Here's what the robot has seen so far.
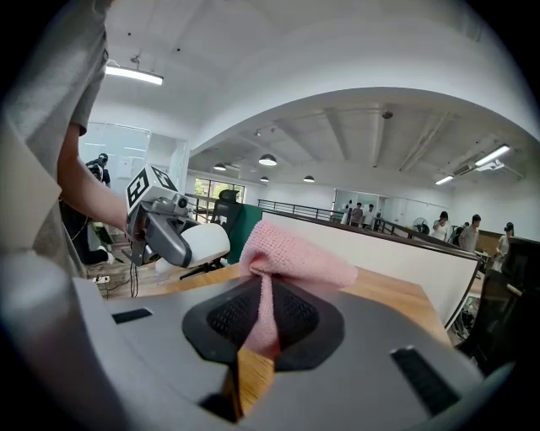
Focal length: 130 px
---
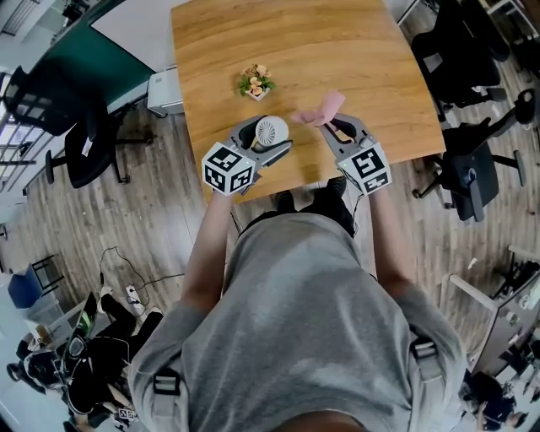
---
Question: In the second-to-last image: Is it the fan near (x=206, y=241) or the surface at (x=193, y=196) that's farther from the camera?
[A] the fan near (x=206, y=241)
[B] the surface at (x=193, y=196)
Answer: B

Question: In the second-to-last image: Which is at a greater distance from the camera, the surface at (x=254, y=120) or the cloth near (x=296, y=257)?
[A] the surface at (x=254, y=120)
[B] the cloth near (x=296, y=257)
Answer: A

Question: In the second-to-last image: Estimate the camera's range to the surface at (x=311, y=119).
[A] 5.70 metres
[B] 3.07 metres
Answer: B

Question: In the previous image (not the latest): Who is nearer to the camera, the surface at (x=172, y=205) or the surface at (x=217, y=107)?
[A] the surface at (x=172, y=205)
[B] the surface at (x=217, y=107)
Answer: A

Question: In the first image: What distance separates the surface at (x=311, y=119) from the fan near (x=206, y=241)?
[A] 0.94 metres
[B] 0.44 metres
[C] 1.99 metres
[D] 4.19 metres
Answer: D

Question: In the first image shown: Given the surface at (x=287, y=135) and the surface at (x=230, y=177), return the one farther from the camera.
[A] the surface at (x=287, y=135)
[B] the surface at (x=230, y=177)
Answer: B

